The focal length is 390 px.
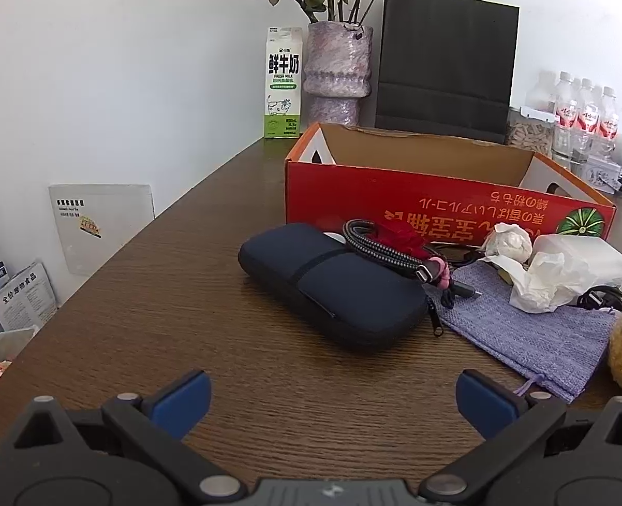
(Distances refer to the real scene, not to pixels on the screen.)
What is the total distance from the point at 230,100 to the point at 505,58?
0.61 m

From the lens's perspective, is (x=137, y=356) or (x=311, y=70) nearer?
(x=137, y=356)

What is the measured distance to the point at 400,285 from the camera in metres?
0.25

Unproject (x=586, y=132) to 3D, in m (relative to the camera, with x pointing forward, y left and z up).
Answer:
(0.668, -0.603, 0.280)

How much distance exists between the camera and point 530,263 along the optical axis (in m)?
0.30

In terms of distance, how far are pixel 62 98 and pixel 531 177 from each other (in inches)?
46.81

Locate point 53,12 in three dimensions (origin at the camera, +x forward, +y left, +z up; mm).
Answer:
(779, 766, 719)

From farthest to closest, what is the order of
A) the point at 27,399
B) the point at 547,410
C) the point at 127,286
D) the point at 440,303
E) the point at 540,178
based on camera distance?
the point at 540,178, the point at 127,286, the point at 440,303, the point at 27,399, the point at 547,410

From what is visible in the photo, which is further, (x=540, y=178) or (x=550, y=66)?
(x=550, y=66)

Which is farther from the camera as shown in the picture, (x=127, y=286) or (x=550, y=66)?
(x=550, y=66)

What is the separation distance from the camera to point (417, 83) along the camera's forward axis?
0.67m

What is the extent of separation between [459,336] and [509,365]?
0.04 m

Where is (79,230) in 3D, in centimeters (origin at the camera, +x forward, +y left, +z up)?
(110.3, 75.7, 8.3)

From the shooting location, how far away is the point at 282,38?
685 mm

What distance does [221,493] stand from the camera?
0.06 metres

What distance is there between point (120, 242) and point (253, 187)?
790mm

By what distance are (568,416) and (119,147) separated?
1112 mm

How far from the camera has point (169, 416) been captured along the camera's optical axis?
10.0cm

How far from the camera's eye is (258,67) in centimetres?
80.6

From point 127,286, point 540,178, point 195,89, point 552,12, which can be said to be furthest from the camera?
point 195,89

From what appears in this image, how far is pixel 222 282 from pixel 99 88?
91.4 cm

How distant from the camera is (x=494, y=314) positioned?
263 mm

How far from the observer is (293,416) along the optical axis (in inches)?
7.39
